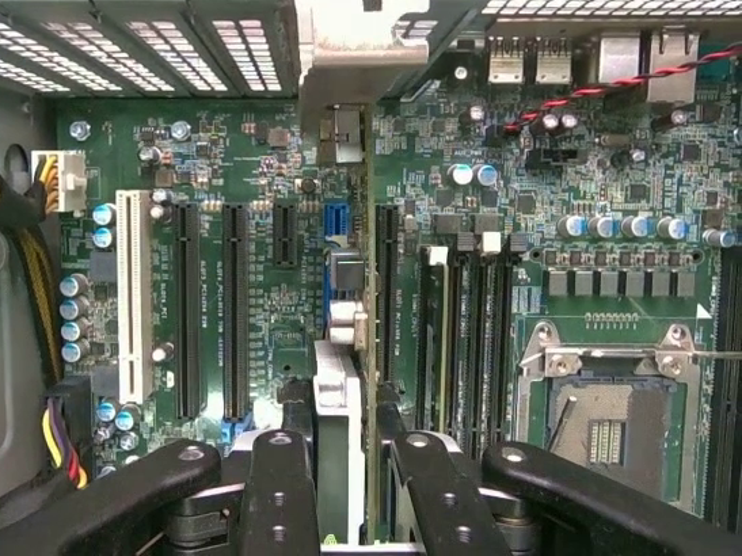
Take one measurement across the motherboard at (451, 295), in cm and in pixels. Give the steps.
True span ≈ 27.3 cm
Opposite edges: (61, 306), (717, 289)
Apparent span = √((717 − 61)² + (306 − 289)²) = 656 px
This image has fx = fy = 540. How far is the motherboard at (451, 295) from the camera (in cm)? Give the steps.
Distance = focal length × true span / apparent span = 540 × 27.3 / 656 = 22.5 cm
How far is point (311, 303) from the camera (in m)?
0.224
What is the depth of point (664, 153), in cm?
21.8
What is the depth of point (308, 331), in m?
0.225
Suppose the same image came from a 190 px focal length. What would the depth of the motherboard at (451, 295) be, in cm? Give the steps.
Distance = focal length × true span / apparent span = 190 × 27.3 / 656 = 7.9 cm
